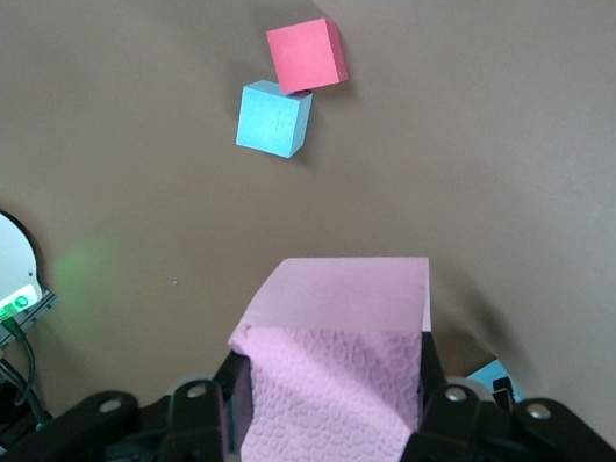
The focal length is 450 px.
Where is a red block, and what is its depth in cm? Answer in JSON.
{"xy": [306, 53], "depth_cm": 43.1}
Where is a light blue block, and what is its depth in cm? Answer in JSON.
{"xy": [273, 117], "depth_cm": 45.5}
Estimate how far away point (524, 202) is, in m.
0.52
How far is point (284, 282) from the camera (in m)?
0.16
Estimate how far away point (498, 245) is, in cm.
54.0
